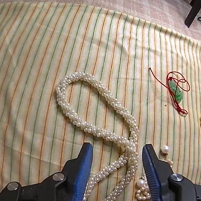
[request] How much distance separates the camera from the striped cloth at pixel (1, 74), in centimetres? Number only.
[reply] 13.4
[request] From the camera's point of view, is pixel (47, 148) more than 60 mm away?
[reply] Yep
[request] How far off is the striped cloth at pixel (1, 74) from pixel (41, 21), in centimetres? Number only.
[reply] 7.9
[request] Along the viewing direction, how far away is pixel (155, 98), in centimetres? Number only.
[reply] 17.2
